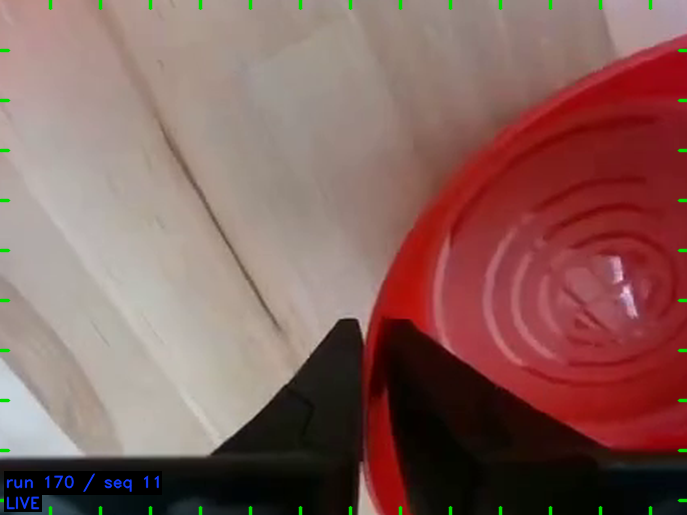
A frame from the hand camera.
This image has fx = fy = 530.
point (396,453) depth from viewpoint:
0.098m
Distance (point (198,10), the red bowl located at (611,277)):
0.111m
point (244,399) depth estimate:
0.152m
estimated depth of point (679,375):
0.134m
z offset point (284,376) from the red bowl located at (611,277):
0.021m
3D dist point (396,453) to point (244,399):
0.066m
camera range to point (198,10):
0.109m
